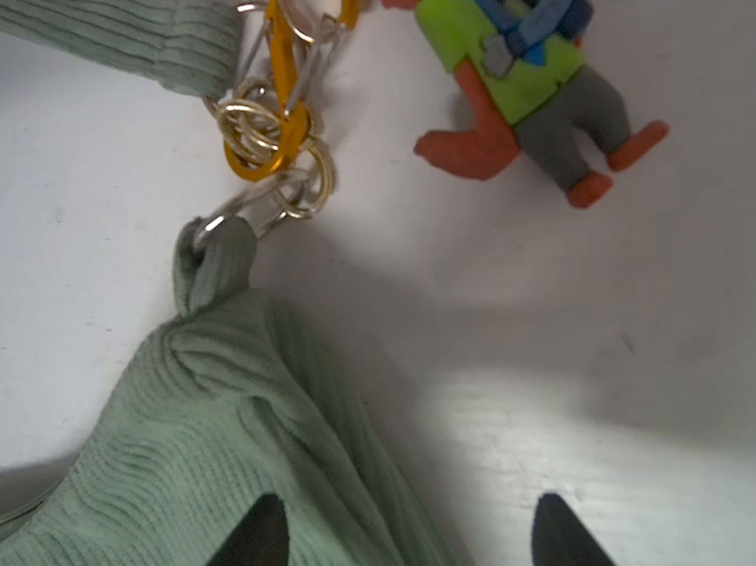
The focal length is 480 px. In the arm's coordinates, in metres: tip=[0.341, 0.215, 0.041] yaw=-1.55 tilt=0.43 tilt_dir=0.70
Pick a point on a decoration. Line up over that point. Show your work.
Decoration: at (506, 32)
Spot straight below the gripper: (444, 437)
Error right in the picture ≈ 0.015 m
Error up in the picture ≈ 0.088 m
Picture right, in the arm's axes = (cos(yaw), sin(yaw)) = (cos(-1.55), sin(-1.55)) = (0.021, -1.000)
Picture up, in the arm's axes = (-sin(yaw), cos(yaw)) = (1.000, 0.021)
Move = error right × picture right + error up × picture up = 0.015 × (0.021, -1.000) + 0.088 × (1.000, 0.021) = (0.088, -0.013) m
Target = tip + move = (0.341, 0.215) + (0.088, -0.013) = (0.429, 0.202) m
Length of the move = √(0.088² + (-0.013)²) = 0.089 m
Already lined up (within 0.02 m)? 0.089 ≥ 0.02, so no
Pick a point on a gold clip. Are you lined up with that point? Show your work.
Gold clip: at (295, 69)
Spot straight below the gripper: (444, 437)
Error right in the picture ≈ -0.036 m
Error up in the picture ≈ 0.087 m
Picture right, in the arm's axes = (cos(yaw), sin(yaw)) = (cos(-1.55), sin(-1.55)) = (0.021, -1.000)
Picture up, in the arm's axes = (-sin(yaw), cos(yaw)) = (1.000, 0.021)
Move = error right × picture right + error up × picture up = -0.036 × (0.021, -1.000) + 0.087 × (1.000, 0.021) = (0.086, 0.038) m
Target = tip + move = (0.341, 0.215) + (0.086, 0.038) = (0.427, 0.253) m
Length of the move = √(0.086² + 0.038²) = 0.094 m
Lined up (within 0.02 m)? 0.094 ≥ 0.02, so no
